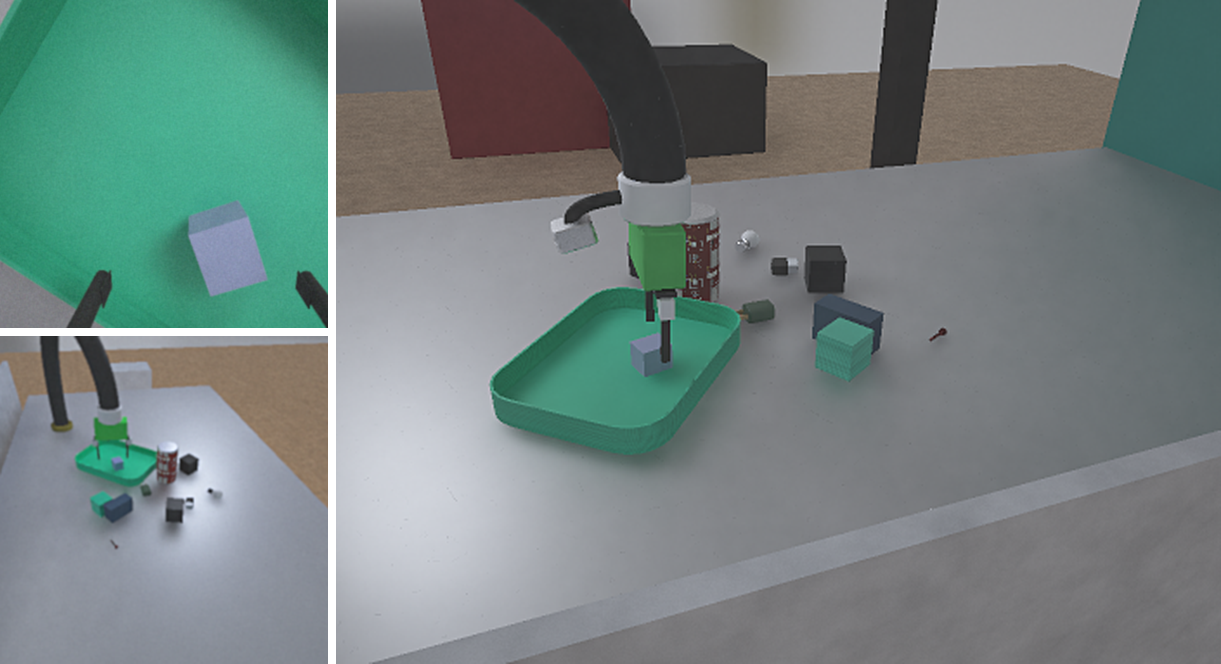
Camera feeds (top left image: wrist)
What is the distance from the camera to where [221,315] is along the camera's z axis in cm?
17.3

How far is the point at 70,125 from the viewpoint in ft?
0.55

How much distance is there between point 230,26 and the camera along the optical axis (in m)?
0.15

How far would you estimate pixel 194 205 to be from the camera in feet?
0.54

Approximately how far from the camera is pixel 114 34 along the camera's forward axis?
157mm

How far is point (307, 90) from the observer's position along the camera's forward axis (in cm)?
15.0
